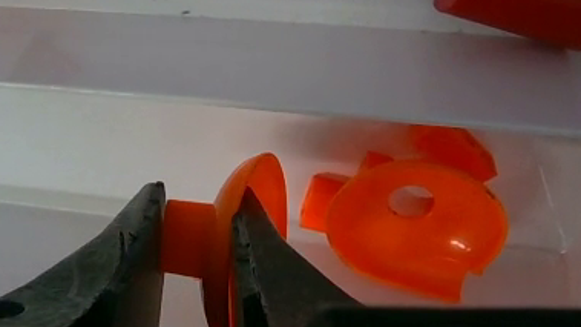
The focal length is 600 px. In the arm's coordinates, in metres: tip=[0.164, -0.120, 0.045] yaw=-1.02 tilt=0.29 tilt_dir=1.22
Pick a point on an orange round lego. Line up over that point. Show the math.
Orange round lego: at (218, 246)
Spot straight below the gripper: (197, 197)
Gap right in the image ~ 0.009 m
Gap up in the image ~ 0.007 m (as if seen from straight overhead; perspective puts the point's pixel below the landing spot)
Image right, in the arm's axes = (cos(yaw), sin(yaw)) = (cos(-1.02), sin(-1.02)) = (0.523, -0.852)
Image up, in the arm's axes = (-sin(yaw), cos(yaw)) = (0.852, 0.523)
Move = gap right * image right + gap up * image up = 0.009 * (0.523, -0.852) + 0.007 * (0.852, 0.523) = (0.011, -0.004) m
Goal = tip + move = (0.164, -0.120) + (0.011, -0.004) = (0.175, -0.124) m
Distance to move = sqrt(0.011**2 + (-0.004)**2) = 0.012 m
Already lined up (within 0.02 m)? 0.012 < 0.02, so yes
